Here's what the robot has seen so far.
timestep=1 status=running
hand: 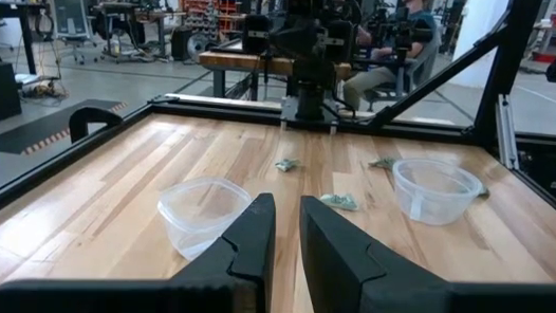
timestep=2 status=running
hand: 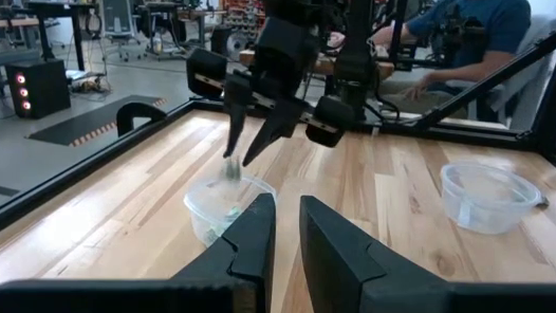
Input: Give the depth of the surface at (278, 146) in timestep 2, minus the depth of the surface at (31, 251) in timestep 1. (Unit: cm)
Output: 29.6 cm
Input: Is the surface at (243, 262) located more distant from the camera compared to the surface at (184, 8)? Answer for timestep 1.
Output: no
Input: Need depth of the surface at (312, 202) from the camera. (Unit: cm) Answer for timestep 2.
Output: 10.0 cm
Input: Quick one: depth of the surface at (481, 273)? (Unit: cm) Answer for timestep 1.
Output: 37.4 cm
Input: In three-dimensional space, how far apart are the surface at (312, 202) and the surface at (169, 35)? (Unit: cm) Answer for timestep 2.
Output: 569.5 cm
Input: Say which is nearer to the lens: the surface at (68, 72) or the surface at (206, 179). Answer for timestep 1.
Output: the surface at (206, 179)
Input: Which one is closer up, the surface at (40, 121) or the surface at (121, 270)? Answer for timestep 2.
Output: the surface at (121, 270)
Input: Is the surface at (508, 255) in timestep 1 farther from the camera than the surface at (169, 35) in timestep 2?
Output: no
